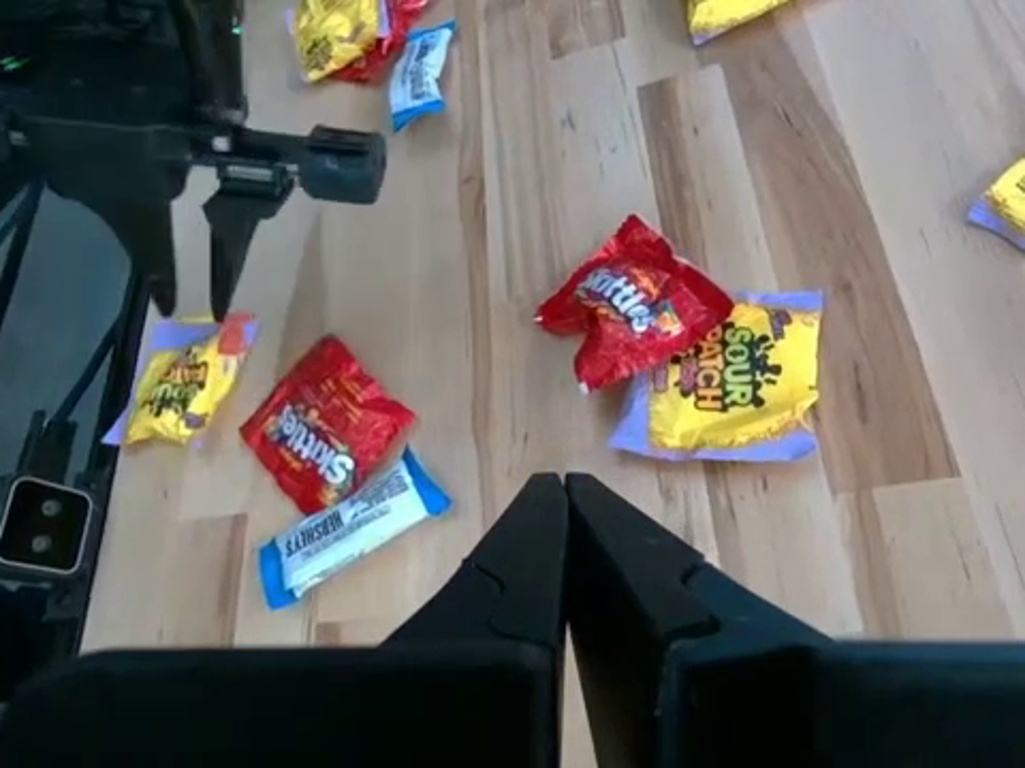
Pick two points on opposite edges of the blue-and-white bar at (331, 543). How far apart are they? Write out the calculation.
True span ≈ 9.2 cm
Endpoints: (264, 590), (430, 477)
Span in pixels = sqrt((430 - 264)^2 + (590 - 477)^2) = 201 px
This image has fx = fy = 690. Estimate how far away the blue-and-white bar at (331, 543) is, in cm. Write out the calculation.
Depth = focal length * true span / span in pixels = 690 * 9.2 / 201 = 31.6 cm
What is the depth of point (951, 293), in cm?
27.2
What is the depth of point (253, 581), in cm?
32.9
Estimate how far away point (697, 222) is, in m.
0.324
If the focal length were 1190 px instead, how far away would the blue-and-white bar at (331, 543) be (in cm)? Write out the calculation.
Depth = focal length * true span / span in pixels = 1190 * 9.2 / 201 = 54.5 cm
